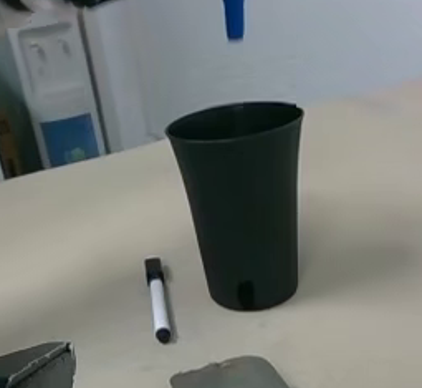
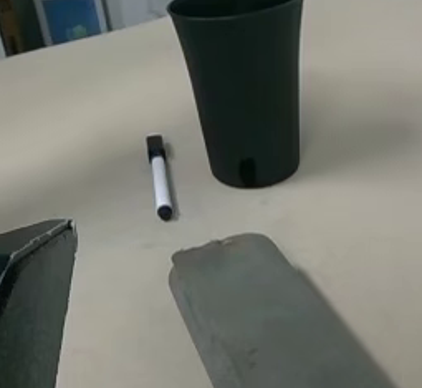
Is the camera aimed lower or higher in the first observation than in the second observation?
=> Higher.
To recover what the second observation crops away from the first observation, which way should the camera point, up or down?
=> Up.
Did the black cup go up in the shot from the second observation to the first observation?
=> No.
